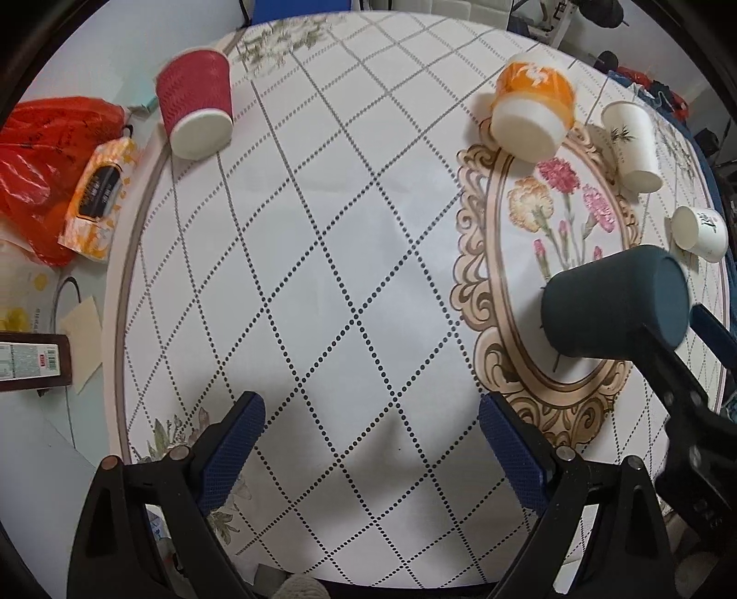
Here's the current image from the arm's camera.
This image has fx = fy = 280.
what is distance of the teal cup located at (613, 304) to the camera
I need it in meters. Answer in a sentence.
From the look of it, the teal cup located at (613, 304) is 0.106 m from the camera.

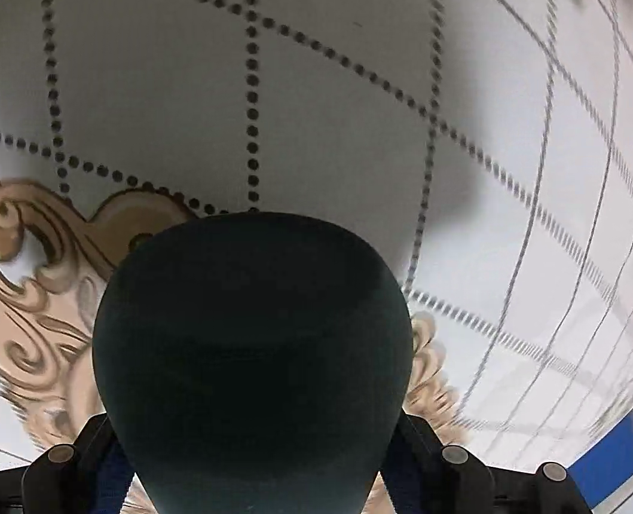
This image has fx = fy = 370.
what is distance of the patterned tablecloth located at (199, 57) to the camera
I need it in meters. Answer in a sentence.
From the look of it, the patterned tablecloth located at (199, 57) is 0.087 m from the camera.

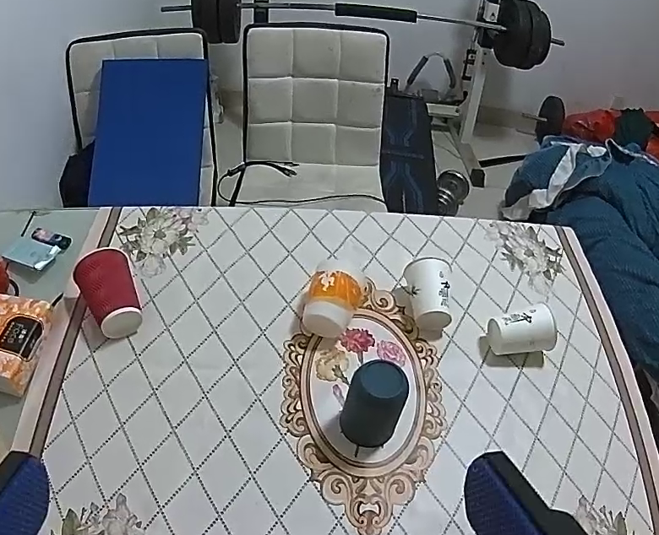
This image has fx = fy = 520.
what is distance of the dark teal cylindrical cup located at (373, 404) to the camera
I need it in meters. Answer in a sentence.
From the look of it, the dark teal cylindrical cup located at (373, 404) is 0.538 m from the camera.

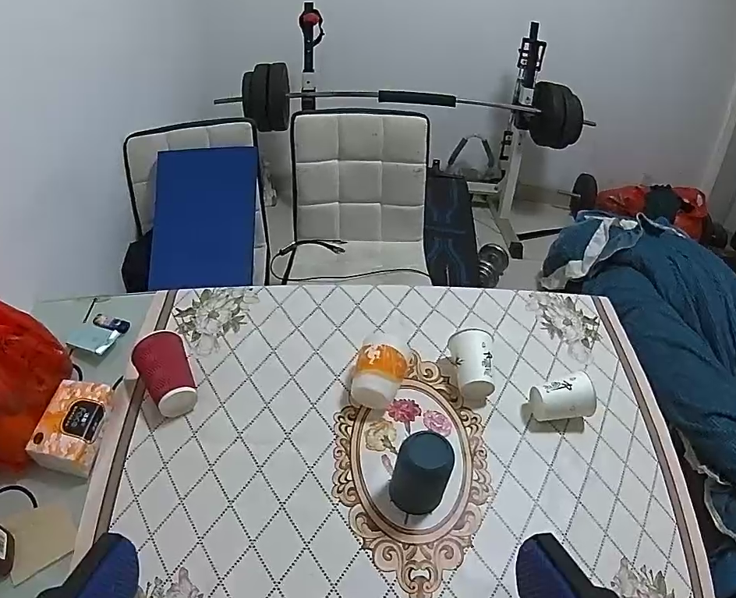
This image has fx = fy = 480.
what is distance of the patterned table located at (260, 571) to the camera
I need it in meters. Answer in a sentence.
From the look of it, the patterned table located at (260, 571) is 0.477 m from the camera.

